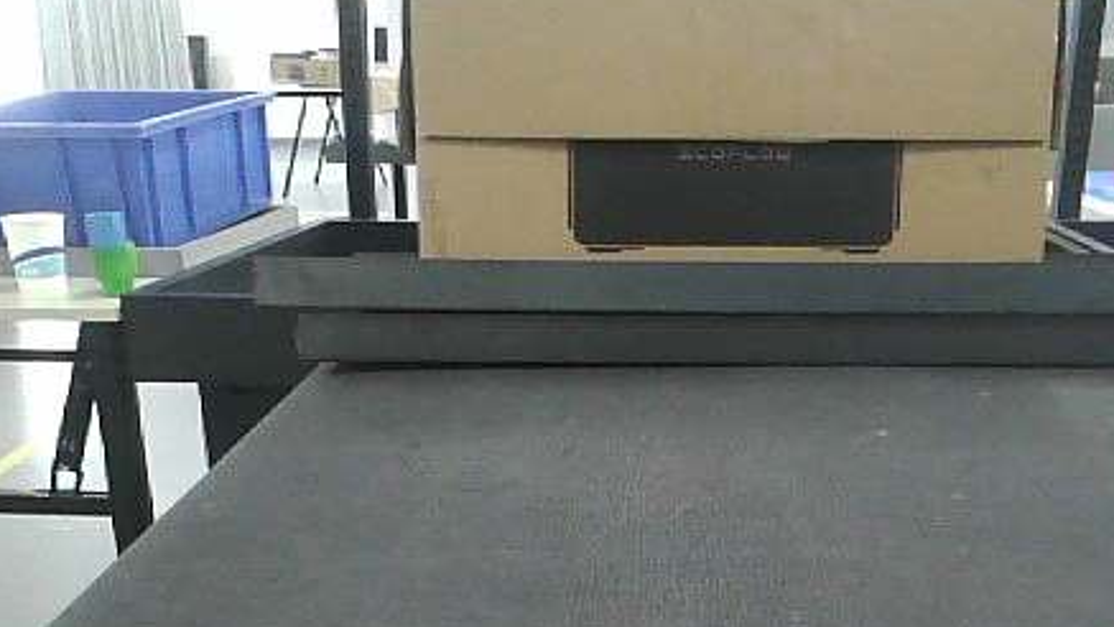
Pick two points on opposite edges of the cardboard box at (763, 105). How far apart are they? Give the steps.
Actual size ≈ 45.4 cm
Edges: (411, 105), (1051, 105)
Size in pixels = 1051 - 411 = 640 px
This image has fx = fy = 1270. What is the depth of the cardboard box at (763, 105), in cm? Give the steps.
Depth = focal length × actual size / size in pixels = 1270 × 45.4 / 640 = 90.1 cm
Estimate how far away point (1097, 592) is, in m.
0.558
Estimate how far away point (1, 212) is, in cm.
144.4
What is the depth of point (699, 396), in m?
0.857
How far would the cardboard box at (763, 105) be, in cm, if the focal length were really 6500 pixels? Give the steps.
Depth = focal length × actual size / size in pixels = 6500 × 45.4 / 640 = 461.1 cm
